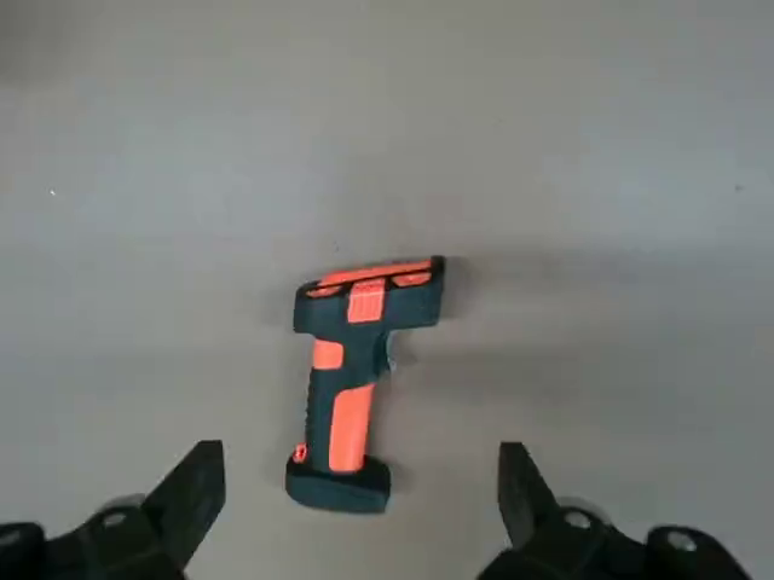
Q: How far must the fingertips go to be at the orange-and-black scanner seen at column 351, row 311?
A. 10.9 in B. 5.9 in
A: B
